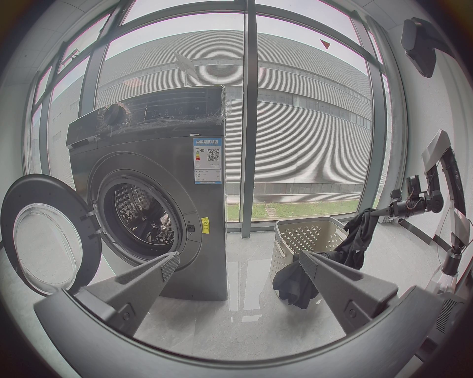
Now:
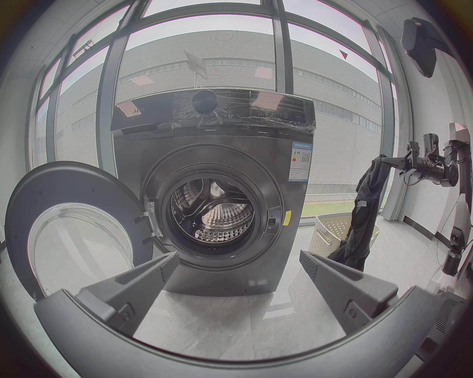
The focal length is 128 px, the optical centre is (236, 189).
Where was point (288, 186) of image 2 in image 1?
[200, 189]
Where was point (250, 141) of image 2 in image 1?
[149, 145]
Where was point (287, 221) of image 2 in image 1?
[206, 228]
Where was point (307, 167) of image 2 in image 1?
[218, 167]
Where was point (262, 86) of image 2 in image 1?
[227, 83]
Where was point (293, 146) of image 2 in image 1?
[194, 143]
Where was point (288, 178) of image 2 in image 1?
[194, 180]
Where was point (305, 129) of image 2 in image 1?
[206, 121]
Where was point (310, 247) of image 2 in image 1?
[272, 255]
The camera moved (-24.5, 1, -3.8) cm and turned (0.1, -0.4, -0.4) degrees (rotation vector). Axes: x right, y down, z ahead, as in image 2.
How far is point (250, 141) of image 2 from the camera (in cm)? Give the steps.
In image 1: (149, 145)
Lens distortion: too large to triangulate
Depth ~ 30.5 cm
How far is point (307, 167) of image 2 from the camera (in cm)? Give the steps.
In image 1: (218, 167)
Lens distortion: too large to triangulate
Depth ~ 33.8 cm
